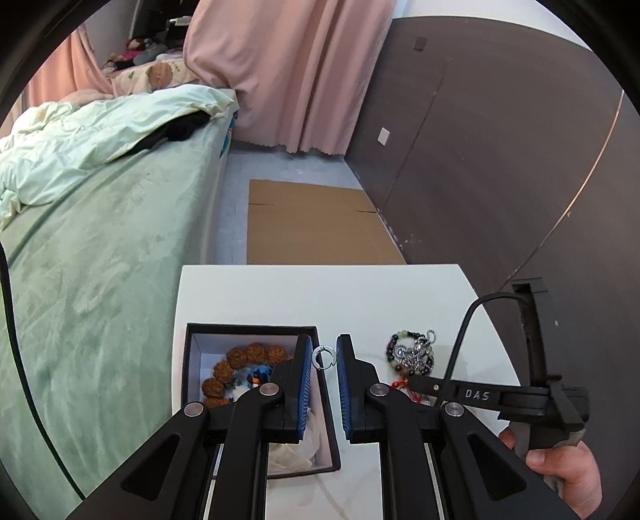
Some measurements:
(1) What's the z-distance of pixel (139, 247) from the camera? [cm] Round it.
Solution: 26 cm.
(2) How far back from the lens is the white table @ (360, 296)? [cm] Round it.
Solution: 30 cm.
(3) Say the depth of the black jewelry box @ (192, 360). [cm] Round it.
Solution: 16 cm.
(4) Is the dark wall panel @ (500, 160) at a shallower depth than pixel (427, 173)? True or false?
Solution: True.
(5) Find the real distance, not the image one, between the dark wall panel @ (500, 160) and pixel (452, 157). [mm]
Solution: 225 mm.
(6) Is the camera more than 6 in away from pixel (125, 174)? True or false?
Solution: True.
